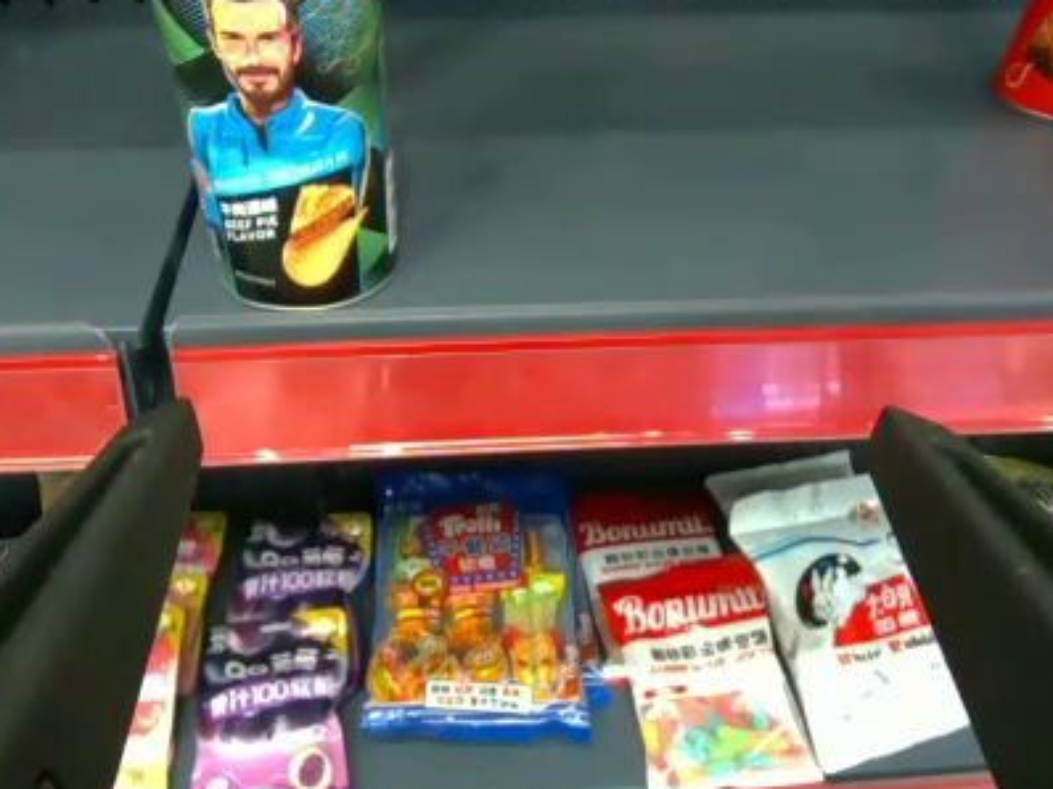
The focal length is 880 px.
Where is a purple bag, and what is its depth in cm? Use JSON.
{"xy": [279, 652], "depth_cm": 64.5}
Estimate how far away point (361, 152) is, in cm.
26.5
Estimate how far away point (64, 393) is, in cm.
28.8
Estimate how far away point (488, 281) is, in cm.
30.4
